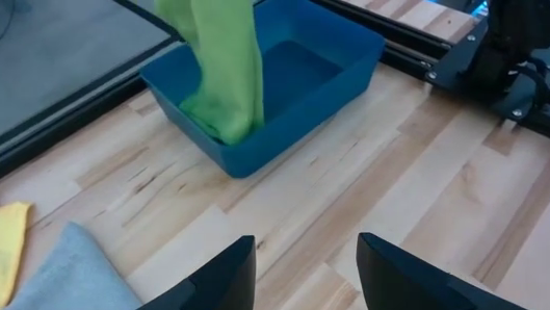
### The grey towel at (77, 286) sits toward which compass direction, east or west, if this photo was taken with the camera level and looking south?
east

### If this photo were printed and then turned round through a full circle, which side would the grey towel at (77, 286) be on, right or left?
left

